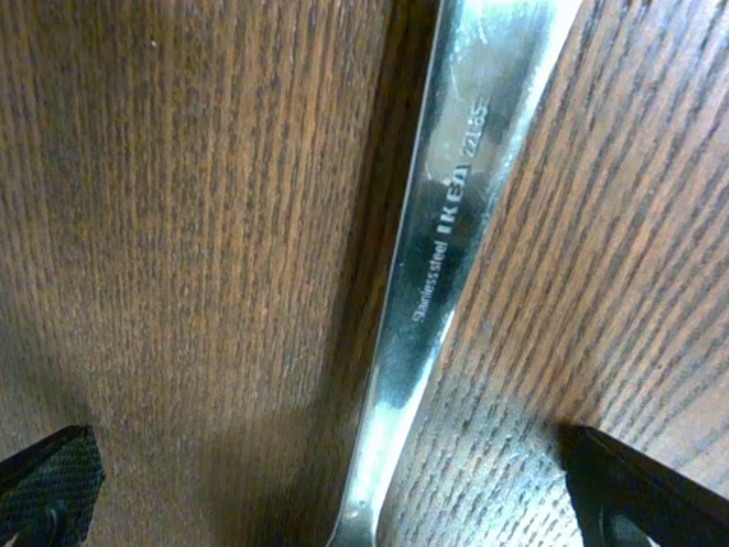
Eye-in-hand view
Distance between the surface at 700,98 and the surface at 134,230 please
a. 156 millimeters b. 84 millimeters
b
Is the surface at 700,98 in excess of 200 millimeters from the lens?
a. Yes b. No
b
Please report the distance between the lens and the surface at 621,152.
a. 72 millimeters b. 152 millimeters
a
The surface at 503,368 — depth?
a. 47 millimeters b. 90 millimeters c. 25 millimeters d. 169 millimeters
b
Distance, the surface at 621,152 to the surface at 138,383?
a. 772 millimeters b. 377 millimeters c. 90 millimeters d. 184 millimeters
c
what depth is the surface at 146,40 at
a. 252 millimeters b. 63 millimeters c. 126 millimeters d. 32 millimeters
b
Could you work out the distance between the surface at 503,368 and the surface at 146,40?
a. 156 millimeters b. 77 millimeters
b
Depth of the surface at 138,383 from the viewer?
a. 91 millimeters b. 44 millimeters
a
